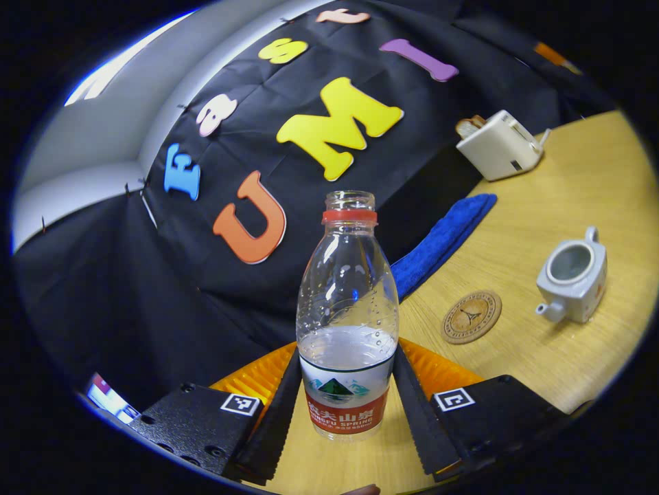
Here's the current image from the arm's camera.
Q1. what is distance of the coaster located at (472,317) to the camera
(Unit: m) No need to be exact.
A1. 0.23 m

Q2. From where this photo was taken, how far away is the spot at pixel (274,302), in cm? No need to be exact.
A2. 72 cm

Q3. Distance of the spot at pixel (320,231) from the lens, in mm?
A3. 631 mm

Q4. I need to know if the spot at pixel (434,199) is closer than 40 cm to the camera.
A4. No

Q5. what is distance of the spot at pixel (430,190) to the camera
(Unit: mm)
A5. 547 mm

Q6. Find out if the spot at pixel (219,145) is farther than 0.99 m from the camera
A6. No

